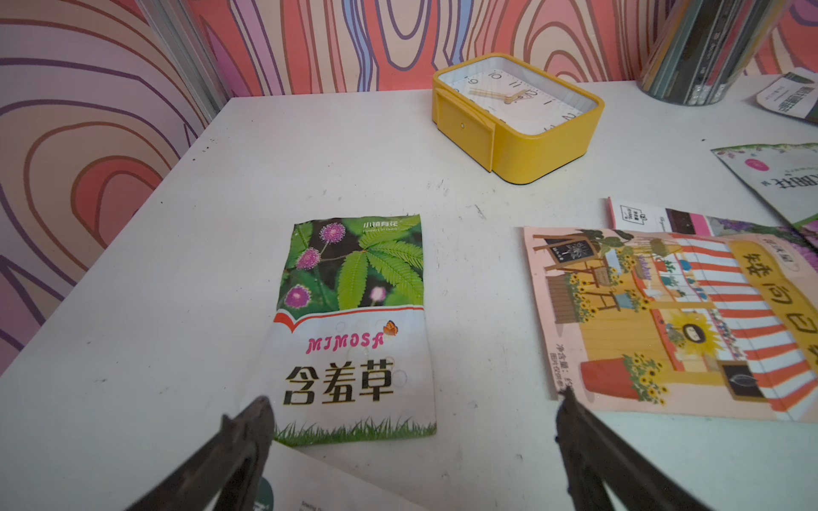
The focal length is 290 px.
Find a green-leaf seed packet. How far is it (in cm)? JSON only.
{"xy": [342, 373], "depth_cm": 16.4}
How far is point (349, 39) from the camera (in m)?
0.36
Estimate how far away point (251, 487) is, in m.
0.08
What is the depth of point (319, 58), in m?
0.38
